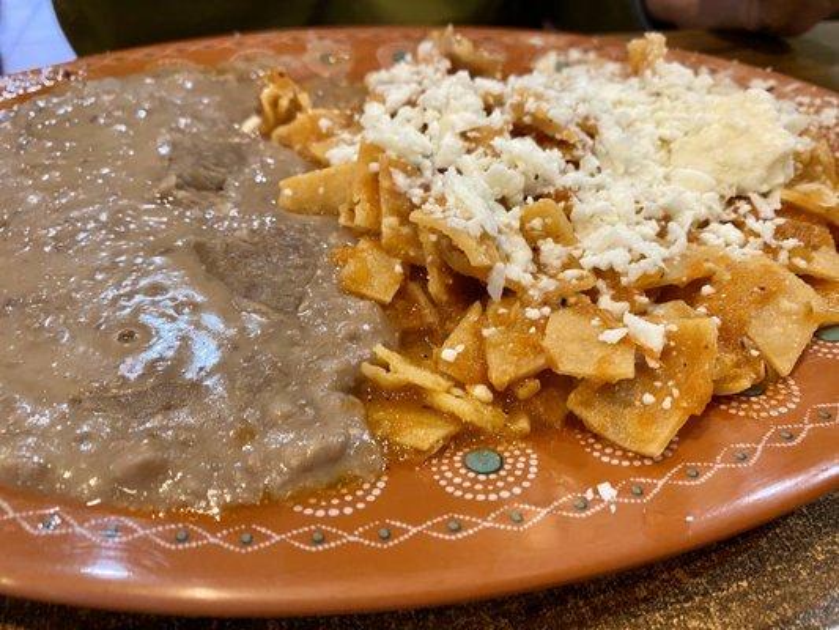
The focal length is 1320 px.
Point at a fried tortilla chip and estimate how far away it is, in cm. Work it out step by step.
Position in the image: (654, 392)
Opposite edges: (597, 433), (715, 345)
Size in pixels = √((715 - 597)² + (433 - 345)²) = 147 px
Actual size ≈ 3.7 cm
Distance = focal length × actual size / size in pixels = 1320 × 3.7 / 147 = 33.2 cm
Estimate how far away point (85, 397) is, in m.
0.317
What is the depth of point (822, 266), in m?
0.379
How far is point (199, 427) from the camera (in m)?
0.316
